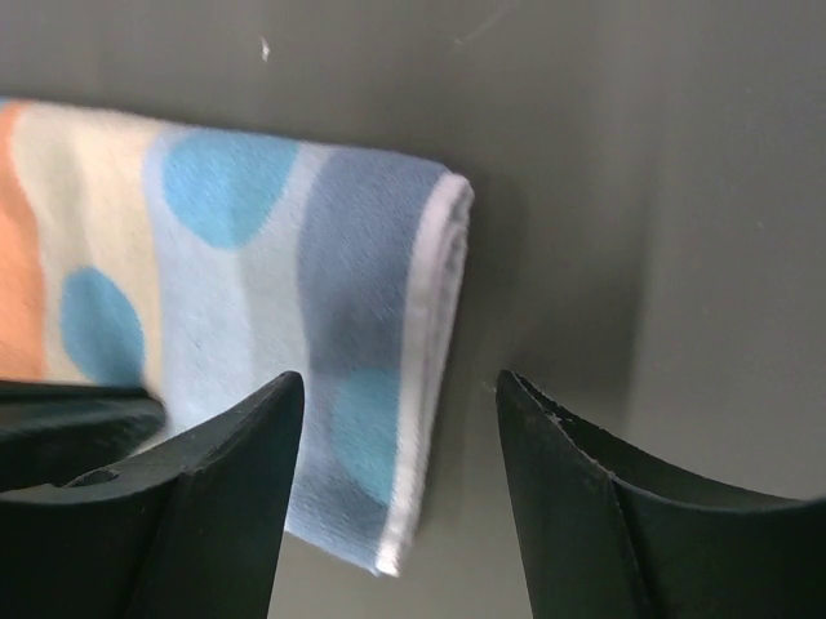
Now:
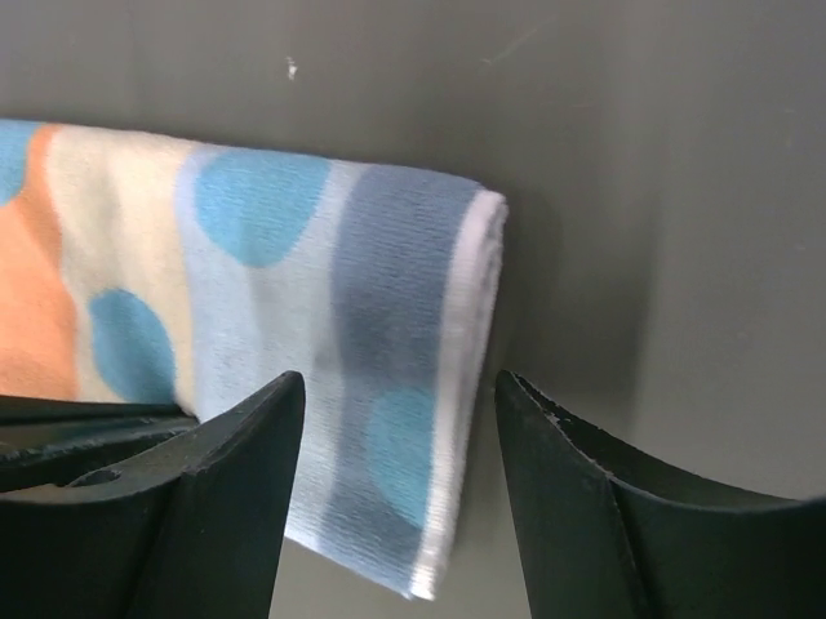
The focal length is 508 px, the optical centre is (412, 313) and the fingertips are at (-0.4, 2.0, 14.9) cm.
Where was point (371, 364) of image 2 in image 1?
[337, 346]
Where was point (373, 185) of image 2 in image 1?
[341, 167]
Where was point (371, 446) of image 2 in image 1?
[337, 427]
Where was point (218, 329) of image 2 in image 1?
[187, 310]
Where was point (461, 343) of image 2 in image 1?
[424, 325]
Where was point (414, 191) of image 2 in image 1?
[380, 174]
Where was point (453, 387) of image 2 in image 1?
[418, 368]
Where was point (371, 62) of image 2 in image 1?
[342, 44]
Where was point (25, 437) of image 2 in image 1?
out of view
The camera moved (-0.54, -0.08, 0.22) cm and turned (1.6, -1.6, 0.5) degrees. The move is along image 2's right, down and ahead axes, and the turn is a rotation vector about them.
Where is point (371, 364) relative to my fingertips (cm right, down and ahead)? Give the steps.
Match in image 1: (337, 346)
Lens distortion: small
Without the rotation = (337, 346) rotated by (-1.6, 1.6, -0.5) degrees = (352, 361)
Disparity in x = 352 - 371 = -19 px
Pixels from centre = 352 - 412 = -60 px
Depth = (focal length * move right - pixels from centre * move ahead) / disparity = (508 * (-0.54) - (-60) * 0.22) / (-19) = (-274.32 - (-13.2)) / (-19) = -261.12 / (-19) = 13.7 cm
Right of the camera = (x - centre x) * depth / focal length = (371 - 412) * 13.7 / 508 = -1.1 cm
Down from the camera = (y - centre y) * depth / focal length = (364 - 313) * 13.7 / 508 = 1.4 cm
Offset = (right, down, depth) - fingertips = (-1.1, 1.4, 13.7) - (-0.4, 2.0, 14.9) = (-0.7, -0.6, -1.2) cm
Between the fingers? maybe
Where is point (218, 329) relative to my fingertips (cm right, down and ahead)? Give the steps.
Match in image 1: (187, 310)
Lens distortion: small
Without the rotation = (187, 310) rotated by (-1.6, 1.6, -0.5) degrees = (204, 326)
Disparity in x = 204 - 218 = -14 px
Pixels from centre = 204 - 412 = -208 px
Depth = (focal length * move right - pixels from centre * move ahead) / disparity = (508 * (-0.54) - (-208) * 0.22) / (-14) = (-274.32 - (-45.76)) / (-14) = -228.56 / (-14) = 16.3 cm
Right of the camera = (x - centre x) * depth / focal length = (218 - 412) * 16.3 / 508 = -6.2 cm
Down from the camera = (y - centre y) * depth / focal length = (329 - 313) * 16.3 / 508 = 0.5 cm
Offset = (right, down, depth) - fingertips = (-6.2, 0.5, 16.3) - (-0.4, 2.0, 14.9) = (-5.8, -1.5, 1.4) cm
Between the fingers? no
